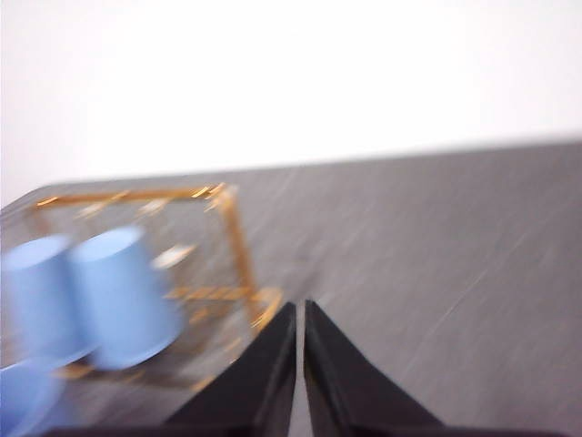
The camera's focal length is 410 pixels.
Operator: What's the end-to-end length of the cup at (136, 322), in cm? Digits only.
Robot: 12.7
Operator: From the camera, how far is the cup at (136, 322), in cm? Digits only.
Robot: 37.9
